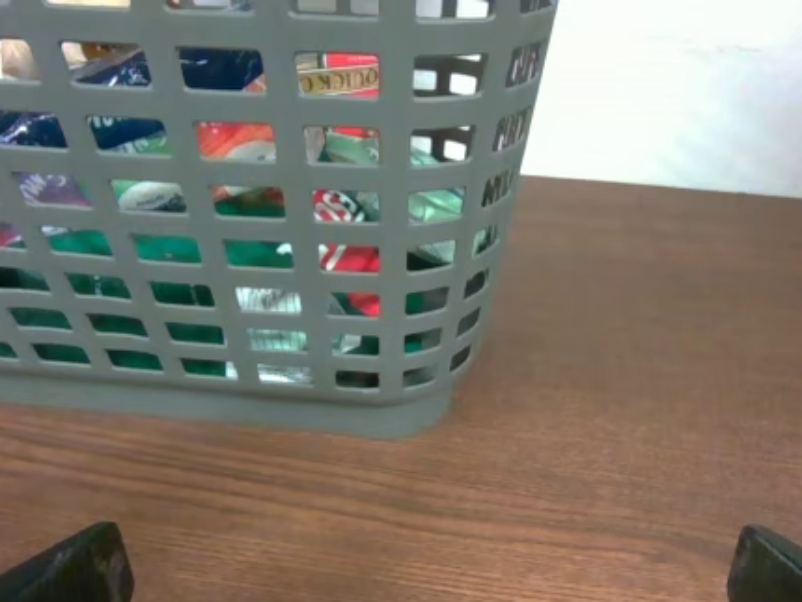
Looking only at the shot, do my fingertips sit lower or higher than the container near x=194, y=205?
Lower.
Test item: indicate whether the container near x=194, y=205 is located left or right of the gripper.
Left.
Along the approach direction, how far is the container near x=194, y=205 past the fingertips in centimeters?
About 14.4 centimetres.
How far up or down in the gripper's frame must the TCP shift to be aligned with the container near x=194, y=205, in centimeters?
Up: 2.3 centimetres.
